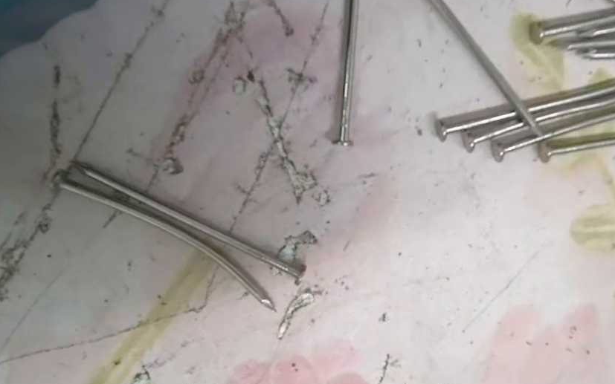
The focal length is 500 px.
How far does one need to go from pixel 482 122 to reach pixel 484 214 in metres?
0.03

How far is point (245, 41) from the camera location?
0.16 metres

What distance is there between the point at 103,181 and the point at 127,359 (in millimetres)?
55

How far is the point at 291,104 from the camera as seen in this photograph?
16.1 cm

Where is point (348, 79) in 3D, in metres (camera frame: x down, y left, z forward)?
(-0.032, -0.014, 0.158)

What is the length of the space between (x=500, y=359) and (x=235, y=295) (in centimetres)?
9.8

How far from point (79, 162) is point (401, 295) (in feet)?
0.35

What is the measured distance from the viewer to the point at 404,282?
0.554 feet

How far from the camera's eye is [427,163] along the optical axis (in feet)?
0.53

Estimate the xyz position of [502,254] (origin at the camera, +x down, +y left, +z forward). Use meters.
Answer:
(0.021, -0.069, 0.167)

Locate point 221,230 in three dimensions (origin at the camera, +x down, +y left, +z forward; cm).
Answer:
(1.2, 2.6, 16.6)

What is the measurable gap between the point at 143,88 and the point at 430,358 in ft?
0.41

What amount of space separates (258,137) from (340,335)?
6.8cm

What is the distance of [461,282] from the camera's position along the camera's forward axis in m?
0.17

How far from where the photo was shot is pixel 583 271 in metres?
0.17

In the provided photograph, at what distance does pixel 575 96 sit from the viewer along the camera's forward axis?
15.8 centimetres

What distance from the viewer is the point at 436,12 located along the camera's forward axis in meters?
0.16

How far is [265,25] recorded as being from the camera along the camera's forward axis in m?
0.16
